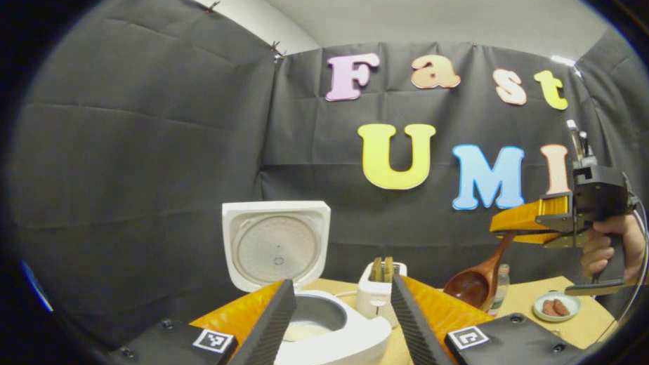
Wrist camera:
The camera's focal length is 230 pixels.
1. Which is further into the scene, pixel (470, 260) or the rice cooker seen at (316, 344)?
Pixel (470, 260).
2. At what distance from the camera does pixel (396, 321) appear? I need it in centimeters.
50.3cm.
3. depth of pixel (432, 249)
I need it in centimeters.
87.6cm.
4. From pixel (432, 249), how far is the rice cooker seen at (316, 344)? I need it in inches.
30.9in.
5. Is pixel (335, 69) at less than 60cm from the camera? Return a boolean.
False
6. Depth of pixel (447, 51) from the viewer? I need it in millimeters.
848mm.
